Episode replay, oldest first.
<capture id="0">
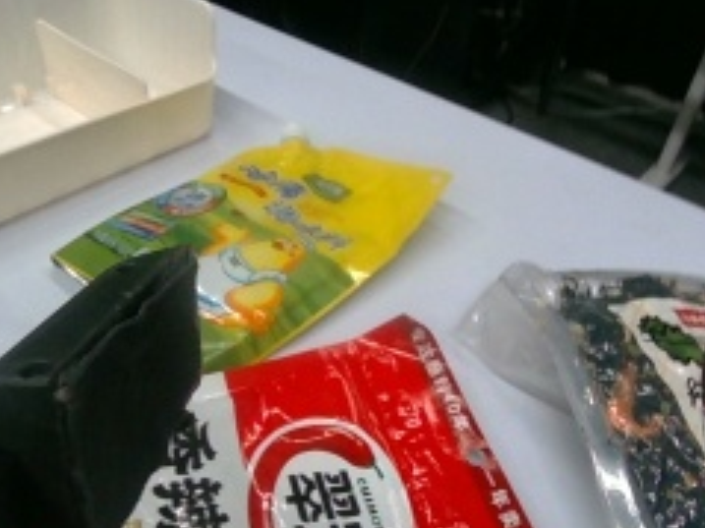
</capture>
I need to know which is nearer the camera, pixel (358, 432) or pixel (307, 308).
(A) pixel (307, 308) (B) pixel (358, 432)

B

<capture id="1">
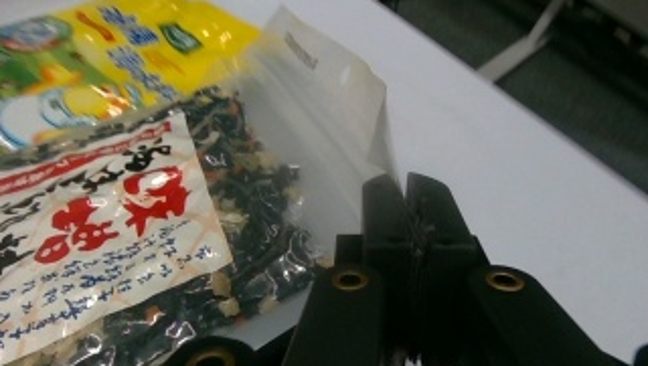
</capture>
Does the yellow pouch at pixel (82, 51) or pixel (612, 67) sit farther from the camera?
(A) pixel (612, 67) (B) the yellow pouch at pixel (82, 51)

A

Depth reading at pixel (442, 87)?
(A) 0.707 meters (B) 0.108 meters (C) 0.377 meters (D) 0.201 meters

C

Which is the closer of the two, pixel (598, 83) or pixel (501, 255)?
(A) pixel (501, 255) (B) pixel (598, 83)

A

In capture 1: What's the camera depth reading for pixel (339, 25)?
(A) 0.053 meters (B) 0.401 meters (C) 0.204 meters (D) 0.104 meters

B

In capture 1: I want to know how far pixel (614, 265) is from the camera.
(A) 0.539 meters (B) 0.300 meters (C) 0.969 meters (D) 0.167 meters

B

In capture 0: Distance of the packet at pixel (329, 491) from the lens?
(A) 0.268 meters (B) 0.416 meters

A

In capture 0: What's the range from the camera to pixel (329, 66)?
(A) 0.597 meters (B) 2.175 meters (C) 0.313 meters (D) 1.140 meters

A

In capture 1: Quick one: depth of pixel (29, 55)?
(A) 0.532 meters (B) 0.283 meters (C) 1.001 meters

B

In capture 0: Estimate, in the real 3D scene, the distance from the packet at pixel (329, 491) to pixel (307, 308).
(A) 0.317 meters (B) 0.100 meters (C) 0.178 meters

B

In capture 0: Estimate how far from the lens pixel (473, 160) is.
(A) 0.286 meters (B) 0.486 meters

B

